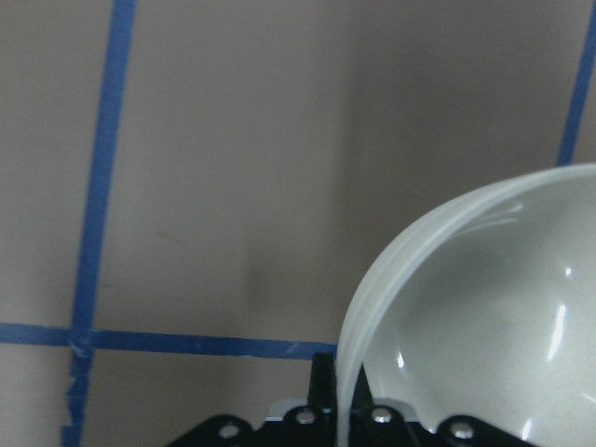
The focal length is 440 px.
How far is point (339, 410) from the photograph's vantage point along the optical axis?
121mm

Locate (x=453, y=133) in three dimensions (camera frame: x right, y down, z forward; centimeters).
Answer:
(8.3, -5.0, 24.5)

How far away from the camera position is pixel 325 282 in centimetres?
24.8

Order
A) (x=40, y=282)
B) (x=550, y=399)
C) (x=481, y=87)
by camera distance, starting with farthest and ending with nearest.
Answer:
(x=481, y=87), (x=40, y=282), (x=550, y=399)

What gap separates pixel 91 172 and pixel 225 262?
81 millimetres

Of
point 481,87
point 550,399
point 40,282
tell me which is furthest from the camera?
point 481,87

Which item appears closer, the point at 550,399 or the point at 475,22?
the point at 550,399

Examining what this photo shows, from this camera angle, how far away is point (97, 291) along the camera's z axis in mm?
227

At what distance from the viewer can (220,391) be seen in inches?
9.77

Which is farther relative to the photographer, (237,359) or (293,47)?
(237,359)

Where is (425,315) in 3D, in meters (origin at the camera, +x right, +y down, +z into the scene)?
(0.053, 0.041, 0.192)

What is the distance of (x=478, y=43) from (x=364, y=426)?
0.21 metres

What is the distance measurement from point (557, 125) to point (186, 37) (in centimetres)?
21.3

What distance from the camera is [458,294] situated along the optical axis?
0.631 feet

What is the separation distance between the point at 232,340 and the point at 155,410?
0.188 feet

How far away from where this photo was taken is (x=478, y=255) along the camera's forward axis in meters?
0.19

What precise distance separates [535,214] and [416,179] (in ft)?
0.27

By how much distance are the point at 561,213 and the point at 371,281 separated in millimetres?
83

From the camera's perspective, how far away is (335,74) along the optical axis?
229 millimetres

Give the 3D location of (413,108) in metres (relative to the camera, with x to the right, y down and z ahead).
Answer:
(0.059, -0.063, 0.239)

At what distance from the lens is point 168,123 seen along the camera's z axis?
219 millimetres

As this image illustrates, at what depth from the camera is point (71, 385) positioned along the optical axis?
0.762ft
